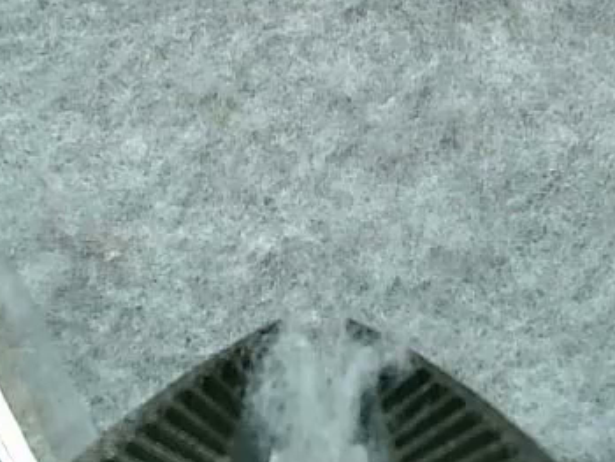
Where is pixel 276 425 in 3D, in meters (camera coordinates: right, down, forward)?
(-0.005, 0.029, 0.119)

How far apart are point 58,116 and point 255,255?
59 mm

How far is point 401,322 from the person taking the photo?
169 mm

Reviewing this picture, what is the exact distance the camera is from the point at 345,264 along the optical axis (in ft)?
0.570

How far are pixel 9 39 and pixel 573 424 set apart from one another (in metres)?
0.158

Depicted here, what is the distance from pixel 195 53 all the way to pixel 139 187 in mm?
36

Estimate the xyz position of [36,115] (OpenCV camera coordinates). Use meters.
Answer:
(-0.064, -0.028, 0.191)

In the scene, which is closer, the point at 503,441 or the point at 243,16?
the point at 503,441

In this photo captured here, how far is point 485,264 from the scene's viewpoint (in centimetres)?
17.1

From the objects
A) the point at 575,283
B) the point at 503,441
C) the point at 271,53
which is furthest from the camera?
the point at 271,53

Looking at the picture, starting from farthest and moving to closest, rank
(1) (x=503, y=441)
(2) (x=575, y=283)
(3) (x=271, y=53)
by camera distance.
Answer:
(3) (x=271, y=53) → (2) (x=575, y=283) → (1) (x=503, y=441)

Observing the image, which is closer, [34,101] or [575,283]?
[575,283]

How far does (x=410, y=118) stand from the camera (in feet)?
0.599

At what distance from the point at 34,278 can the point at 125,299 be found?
0.070 feet

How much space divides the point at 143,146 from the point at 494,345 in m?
0.091

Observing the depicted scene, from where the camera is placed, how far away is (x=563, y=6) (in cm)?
18.7

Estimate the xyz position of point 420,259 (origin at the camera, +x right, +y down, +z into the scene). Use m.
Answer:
(0.025, 0.006, 0.173)

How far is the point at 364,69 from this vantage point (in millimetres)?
187

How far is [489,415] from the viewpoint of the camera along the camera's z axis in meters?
0.106

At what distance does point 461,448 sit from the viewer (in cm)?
10.2

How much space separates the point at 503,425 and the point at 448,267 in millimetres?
71

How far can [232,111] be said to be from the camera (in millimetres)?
187

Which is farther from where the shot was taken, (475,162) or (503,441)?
(475,162)
